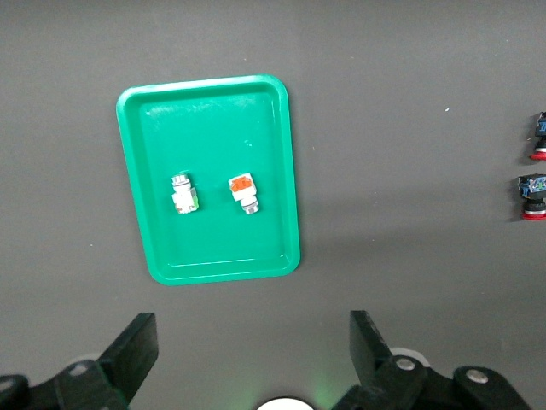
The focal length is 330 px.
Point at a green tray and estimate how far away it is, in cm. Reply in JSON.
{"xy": [217, 130], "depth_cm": 53.8}
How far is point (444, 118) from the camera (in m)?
0.541
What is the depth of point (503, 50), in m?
0.515
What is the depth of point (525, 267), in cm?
61.3
